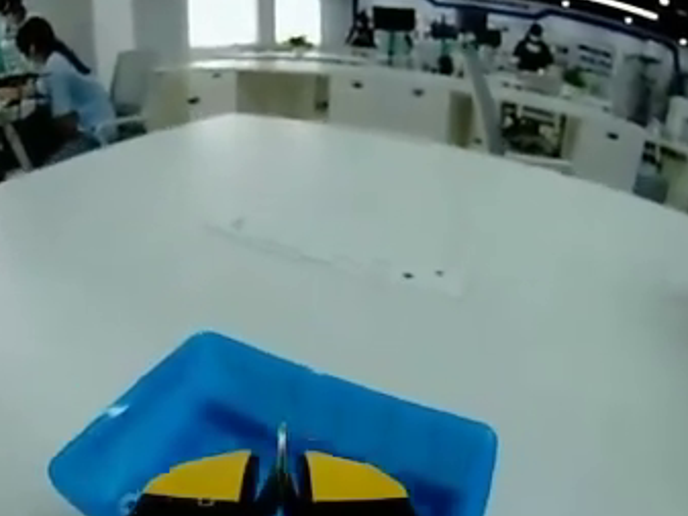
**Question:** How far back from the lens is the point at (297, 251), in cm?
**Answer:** 42.3 cm

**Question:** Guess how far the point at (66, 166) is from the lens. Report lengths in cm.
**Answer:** 64.5 cm

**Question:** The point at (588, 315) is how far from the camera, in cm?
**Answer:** 35.6 cm

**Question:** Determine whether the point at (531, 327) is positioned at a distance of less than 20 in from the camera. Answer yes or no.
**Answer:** Yes

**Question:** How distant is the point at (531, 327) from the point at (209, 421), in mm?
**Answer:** 262 mm

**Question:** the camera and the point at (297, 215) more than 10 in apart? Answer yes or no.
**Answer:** Yes

